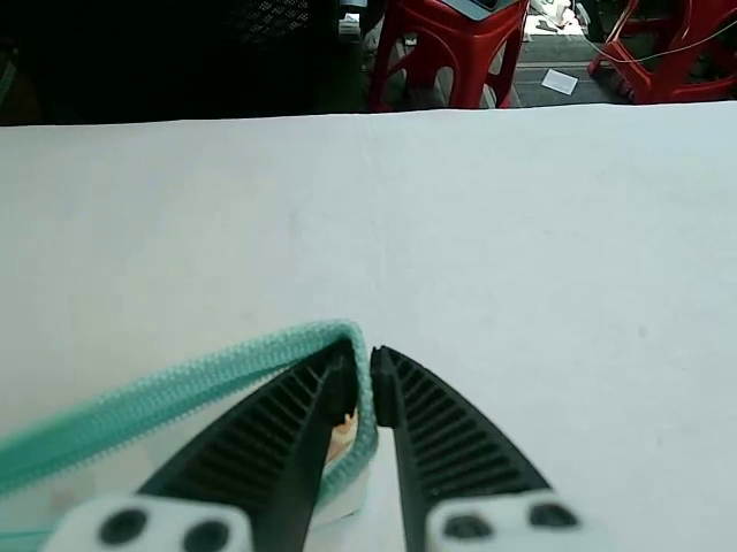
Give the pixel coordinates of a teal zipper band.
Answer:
(197, 385)

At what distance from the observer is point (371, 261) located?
12.32 inches

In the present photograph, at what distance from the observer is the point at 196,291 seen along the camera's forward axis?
298mm

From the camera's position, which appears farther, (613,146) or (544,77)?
(544,77)

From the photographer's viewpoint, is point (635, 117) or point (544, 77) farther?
point (544, 77)

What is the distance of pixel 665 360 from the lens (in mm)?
306

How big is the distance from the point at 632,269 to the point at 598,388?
81 millimetres

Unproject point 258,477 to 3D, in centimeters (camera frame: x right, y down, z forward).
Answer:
(-2.1, 3.5, 9.2)

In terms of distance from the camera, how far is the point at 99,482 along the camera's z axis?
0.838 feet

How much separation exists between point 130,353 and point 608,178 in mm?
315

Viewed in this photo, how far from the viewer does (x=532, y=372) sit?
0.972 ft

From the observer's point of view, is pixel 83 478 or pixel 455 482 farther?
pixel 83 478

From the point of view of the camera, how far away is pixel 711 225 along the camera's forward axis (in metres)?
0.345

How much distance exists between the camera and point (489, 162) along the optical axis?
347mm

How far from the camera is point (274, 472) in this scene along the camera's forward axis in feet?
0.305

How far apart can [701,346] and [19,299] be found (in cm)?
39.4

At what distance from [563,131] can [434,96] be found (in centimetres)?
109.7

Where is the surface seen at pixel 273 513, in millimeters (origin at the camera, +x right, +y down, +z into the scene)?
(-18, 40, 89)
